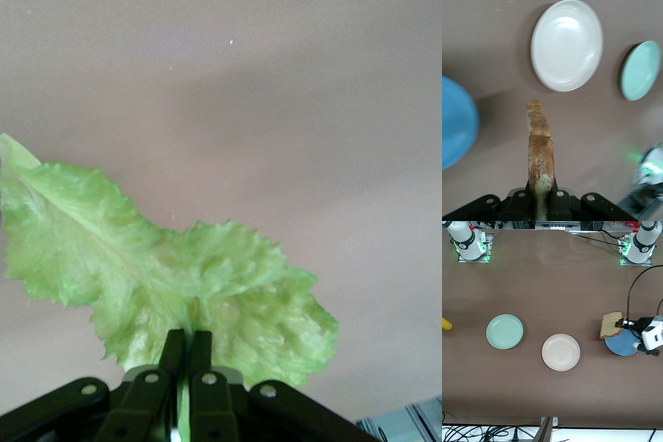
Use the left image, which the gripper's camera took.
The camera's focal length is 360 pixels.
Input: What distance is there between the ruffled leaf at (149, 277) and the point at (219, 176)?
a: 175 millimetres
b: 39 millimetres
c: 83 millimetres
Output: a
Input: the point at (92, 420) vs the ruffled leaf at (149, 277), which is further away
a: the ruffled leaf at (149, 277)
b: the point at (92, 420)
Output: a
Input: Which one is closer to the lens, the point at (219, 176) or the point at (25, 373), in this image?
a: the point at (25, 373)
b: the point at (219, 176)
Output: b
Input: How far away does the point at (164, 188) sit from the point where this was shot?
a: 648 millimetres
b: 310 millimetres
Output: b
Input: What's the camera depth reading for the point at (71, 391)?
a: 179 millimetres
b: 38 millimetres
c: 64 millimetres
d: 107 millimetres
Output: d
